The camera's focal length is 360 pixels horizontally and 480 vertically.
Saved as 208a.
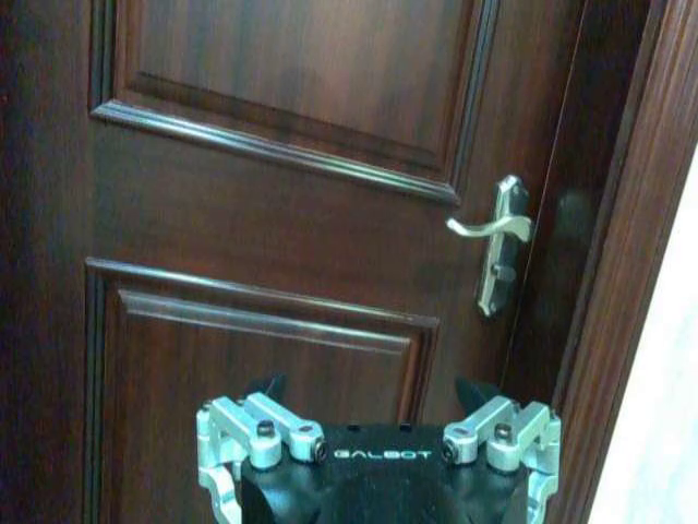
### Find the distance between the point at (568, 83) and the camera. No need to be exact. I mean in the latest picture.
Depth: 475mm.

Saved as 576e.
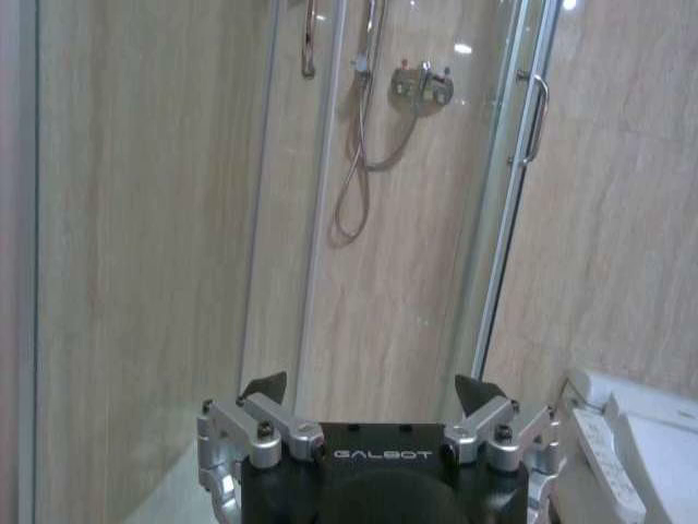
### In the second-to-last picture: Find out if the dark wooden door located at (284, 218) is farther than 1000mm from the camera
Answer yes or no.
No.

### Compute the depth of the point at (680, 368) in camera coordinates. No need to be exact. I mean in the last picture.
About 1249mm.

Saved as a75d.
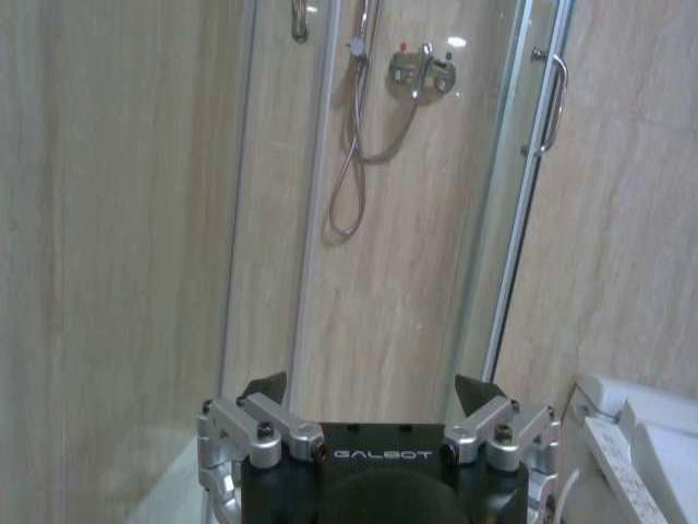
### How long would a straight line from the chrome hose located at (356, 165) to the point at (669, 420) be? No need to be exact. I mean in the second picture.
Straight line: 1109mm.

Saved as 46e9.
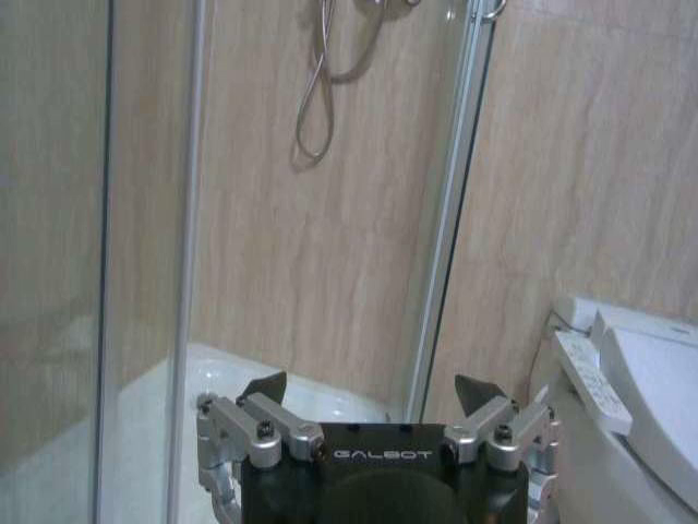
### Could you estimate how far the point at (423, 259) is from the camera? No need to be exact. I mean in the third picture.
1224mm, roughly.

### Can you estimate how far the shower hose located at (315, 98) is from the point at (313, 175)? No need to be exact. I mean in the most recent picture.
Somewhere around 190mm.

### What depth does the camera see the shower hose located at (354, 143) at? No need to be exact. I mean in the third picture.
1201mm.

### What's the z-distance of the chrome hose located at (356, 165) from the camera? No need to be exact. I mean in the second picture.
About 1299mm from the camera.

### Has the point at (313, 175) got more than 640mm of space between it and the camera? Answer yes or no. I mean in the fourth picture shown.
Yes.

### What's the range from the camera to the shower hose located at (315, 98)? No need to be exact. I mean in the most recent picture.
I'd say 1197mm.

